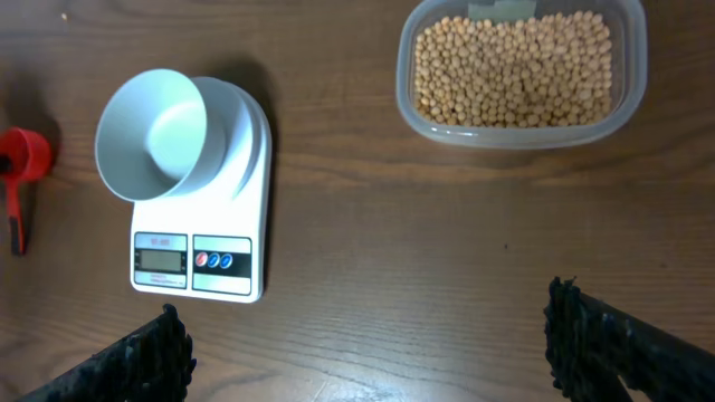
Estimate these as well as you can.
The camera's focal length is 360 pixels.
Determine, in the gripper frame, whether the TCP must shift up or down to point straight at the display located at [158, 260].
down
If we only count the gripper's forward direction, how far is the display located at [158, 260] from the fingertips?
around 0.238 m
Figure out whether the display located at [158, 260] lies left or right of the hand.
left
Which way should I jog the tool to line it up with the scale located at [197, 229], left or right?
left
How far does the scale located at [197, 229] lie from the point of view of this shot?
around 0.359 m
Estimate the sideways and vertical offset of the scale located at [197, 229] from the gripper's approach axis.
left 0.157 m, then down 0.105 m
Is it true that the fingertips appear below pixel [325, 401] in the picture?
no
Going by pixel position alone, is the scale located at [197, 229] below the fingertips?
no
